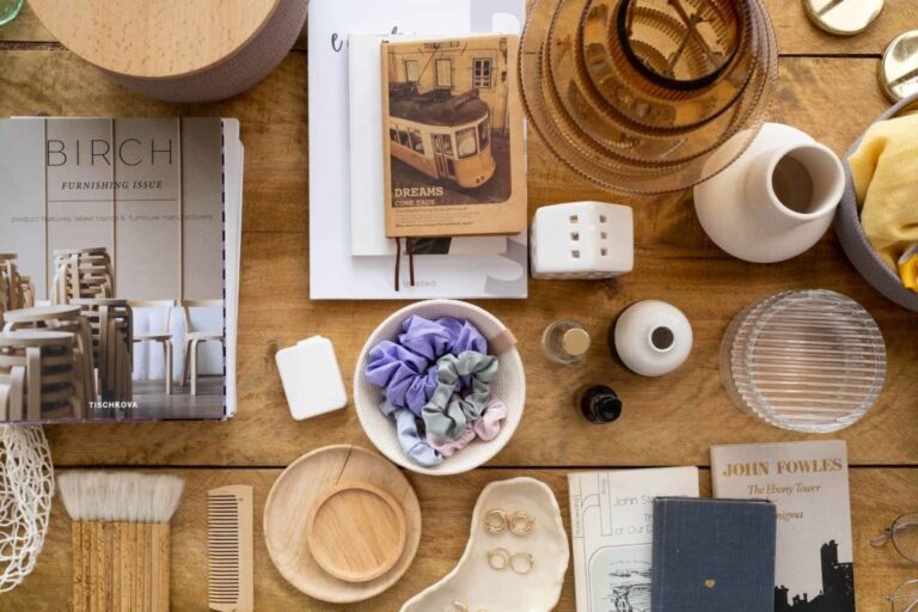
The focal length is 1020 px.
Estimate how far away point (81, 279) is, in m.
0.855
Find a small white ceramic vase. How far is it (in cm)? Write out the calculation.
Pixel: (771, 196)
Edges: (709, 236), (834, 154)
Span in pixels = sqrt((834 - 709)**2 + (236 - 154)**2) = 149 px
Real span ~ 12.3 cm
Distance = focal length * real span / span in pixels = 1020 * 12.3 / 149 = 84.2 cm
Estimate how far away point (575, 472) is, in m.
0.882
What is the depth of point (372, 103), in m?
0.876
